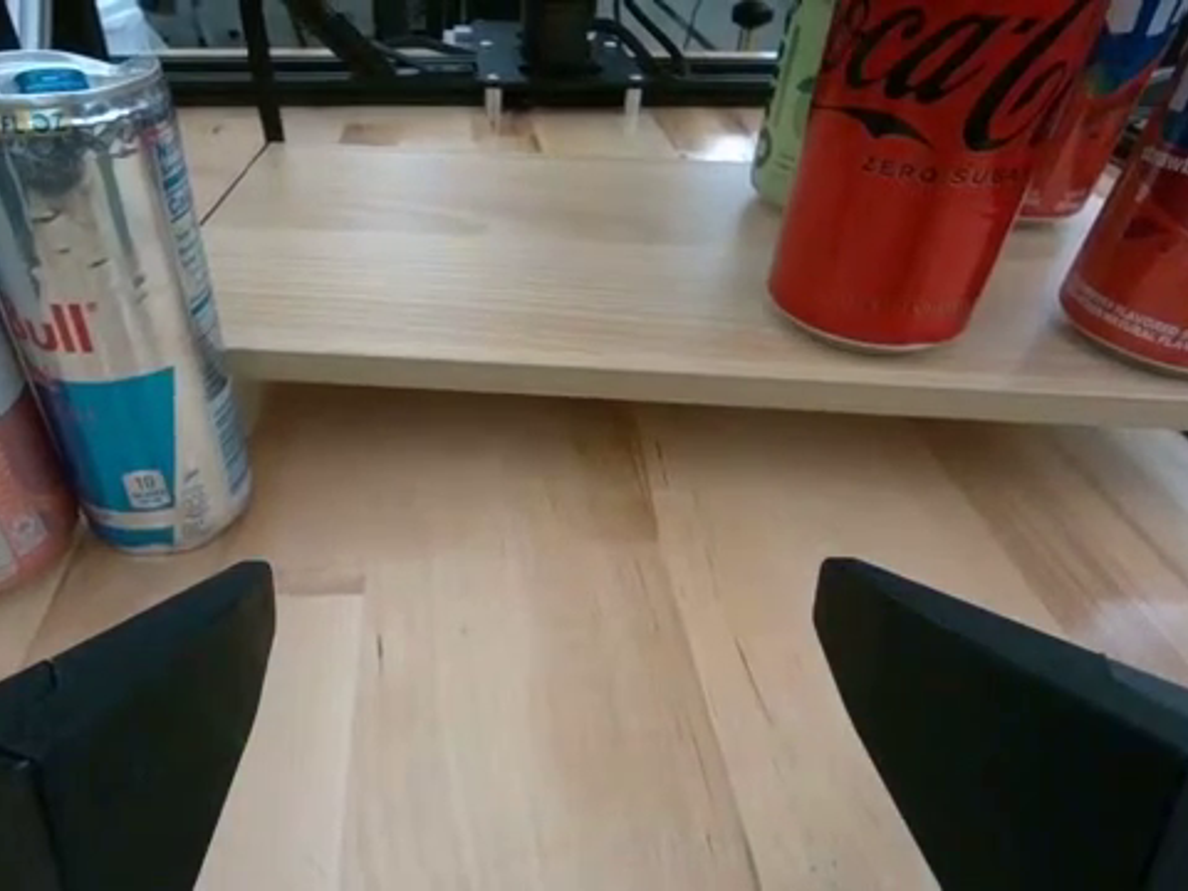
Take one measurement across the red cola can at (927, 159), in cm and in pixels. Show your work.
Actual size ≈ 6.1 cm
Edge pixels: (807, 128), (1025, 185)
Apparent size = sqrt((1025 - 807)^2 + (185 - 128)^2) = 225 px
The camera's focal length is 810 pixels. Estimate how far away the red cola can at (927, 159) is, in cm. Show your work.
Depth = focal length * actual size / apparent size = 810 * 6.1 / 225 = 22.0 cm
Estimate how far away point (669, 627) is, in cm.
22.8
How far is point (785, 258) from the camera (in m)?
0.264
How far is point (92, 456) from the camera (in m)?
0.222
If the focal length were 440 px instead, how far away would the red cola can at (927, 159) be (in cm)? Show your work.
Depth = focal length * actual size / apparent size = 440 * 6.1 / 225 = 11.9 cm
